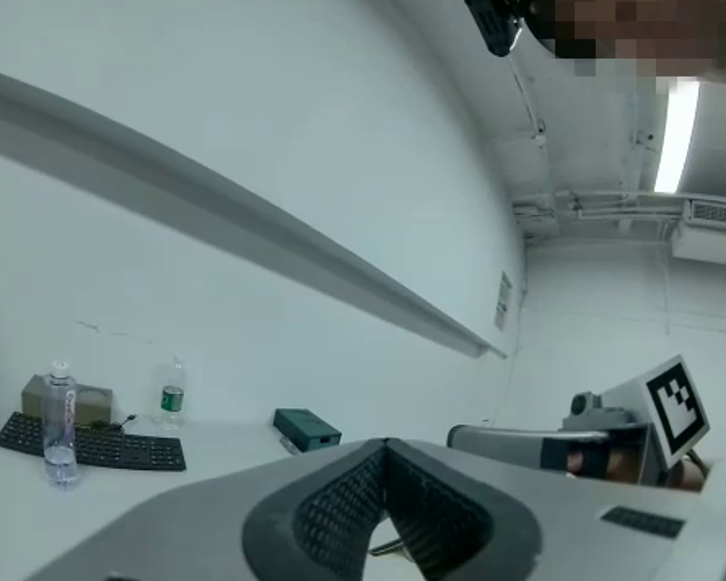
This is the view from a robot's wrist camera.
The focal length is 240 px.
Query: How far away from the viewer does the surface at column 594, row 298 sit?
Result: 204.7 cm.
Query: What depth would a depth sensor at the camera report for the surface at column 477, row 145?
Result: The depth is 168.6 cm.
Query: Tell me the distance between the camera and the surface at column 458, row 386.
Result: Its depth is about 189.8 cm.
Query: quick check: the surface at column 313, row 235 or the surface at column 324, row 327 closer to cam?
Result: The surface at column 313, row 235 sits closer.
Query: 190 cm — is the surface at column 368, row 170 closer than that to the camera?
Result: yes
